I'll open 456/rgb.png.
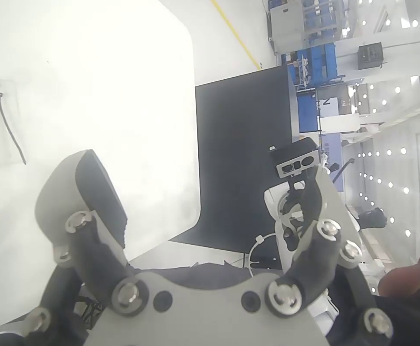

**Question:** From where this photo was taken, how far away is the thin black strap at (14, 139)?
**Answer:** 24.3 cm

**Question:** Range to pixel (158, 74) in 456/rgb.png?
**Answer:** 48.0 cm

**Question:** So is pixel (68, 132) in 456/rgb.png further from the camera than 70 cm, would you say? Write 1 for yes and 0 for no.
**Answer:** 0

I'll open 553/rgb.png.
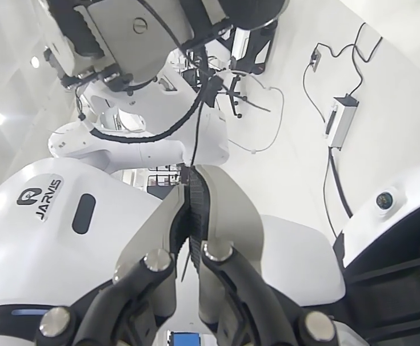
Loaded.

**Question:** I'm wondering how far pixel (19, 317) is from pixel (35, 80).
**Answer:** 529.9 cm

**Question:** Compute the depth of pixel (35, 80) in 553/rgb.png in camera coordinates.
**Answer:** 442.8 cm

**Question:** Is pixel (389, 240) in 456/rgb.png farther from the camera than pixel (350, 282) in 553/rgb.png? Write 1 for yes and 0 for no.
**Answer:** 1

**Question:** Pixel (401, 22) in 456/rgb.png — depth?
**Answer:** 387.4 cm

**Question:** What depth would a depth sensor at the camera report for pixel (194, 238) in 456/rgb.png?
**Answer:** 95.6 cm

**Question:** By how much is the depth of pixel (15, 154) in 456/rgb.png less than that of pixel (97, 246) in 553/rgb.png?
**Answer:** 10.6 cm

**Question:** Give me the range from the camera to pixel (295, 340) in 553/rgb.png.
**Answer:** 6.5 cm

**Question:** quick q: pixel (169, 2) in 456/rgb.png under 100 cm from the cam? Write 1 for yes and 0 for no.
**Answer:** 0

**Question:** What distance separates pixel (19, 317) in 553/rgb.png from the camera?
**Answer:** 29.6 cm

